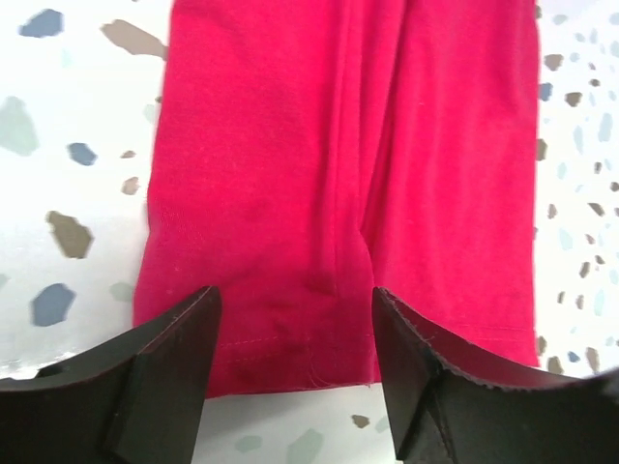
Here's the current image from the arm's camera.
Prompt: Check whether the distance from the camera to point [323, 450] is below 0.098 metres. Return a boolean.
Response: False

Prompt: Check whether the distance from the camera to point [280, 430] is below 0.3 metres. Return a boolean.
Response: True

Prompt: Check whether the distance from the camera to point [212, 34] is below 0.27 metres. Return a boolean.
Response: True

